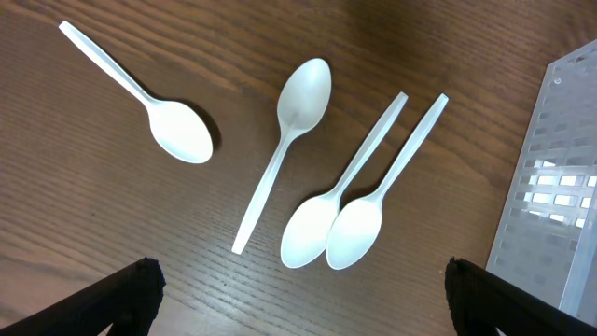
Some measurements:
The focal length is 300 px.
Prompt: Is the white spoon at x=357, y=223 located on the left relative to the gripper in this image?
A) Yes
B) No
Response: B) No

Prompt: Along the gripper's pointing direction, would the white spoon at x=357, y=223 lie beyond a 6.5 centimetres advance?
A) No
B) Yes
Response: B) Yes

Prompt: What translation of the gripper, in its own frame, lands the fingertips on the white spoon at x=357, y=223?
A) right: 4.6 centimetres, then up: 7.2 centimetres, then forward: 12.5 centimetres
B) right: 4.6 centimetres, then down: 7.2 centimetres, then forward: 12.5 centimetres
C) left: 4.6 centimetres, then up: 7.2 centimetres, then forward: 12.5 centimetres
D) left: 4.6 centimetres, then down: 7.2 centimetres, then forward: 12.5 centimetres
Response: B) right: 4.6 centimetres, then down: 7.2 centimetres, then forward: 12.5 centimetres

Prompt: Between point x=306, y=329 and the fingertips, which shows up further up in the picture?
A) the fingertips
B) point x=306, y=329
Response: A) the fingertips

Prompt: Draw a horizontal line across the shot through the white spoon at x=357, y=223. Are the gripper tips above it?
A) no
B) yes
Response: A) no

